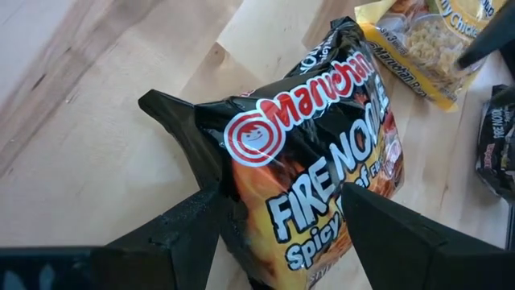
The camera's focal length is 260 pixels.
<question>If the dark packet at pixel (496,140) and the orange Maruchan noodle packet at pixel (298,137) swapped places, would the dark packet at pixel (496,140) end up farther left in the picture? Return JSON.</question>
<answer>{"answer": "yes"}</answer>
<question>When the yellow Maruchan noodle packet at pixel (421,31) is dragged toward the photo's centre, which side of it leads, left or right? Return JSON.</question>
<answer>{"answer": "left"}</answer>
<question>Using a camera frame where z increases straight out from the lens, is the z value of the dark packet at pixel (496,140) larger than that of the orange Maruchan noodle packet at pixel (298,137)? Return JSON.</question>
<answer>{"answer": "yes"}</answer>
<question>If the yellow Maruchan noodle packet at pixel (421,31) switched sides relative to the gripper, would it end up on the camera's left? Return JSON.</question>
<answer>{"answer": "yes"}</answer>
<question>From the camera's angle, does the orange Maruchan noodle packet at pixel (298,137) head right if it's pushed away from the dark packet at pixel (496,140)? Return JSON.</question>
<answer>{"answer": "no"}</answer>
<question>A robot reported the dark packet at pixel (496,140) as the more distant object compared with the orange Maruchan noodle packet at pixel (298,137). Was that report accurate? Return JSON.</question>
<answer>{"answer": "yes"}</answer>
